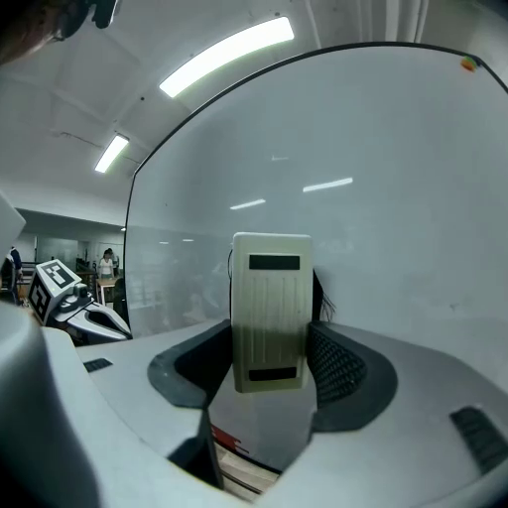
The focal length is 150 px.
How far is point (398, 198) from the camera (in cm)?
11.9
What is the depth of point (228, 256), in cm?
21.1
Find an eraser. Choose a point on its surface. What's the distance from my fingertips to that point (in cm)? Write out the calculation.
Where the fingertips would meet: pixel (257, 319), depth ≈ 10.7 cm
Eraser: pixel (271, 289), depth ≈ 9.2 cm
Forward = object depth - fingertip depth = 9.2 - 10.7 = -1.5 cm
Right of the fingertips ≈ 1.0 cm
Down from the fingertips ≈ -2.8 cm
Distance = √(forward² + right² + down²) = √((-1.5)² + 1.0² + (-2.8)²) = 3.3 cm
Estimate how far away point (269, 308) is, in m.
0.091
